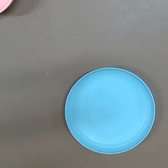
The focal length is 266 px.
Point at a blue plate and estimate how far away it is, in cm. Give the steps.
Location: (110, 110)
Edges: (64, 110), (155, 110)
Apparent span = 155 - 64 = 91 px
Real span: about 20.4 cm
Depth = focal length * real span / apparent span = 266 * 20.4 / 91 = 59.6 cm
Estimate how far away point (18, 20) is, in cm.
56.4
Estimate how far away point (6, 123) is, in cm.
60.8
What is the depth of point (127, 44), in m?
0.581
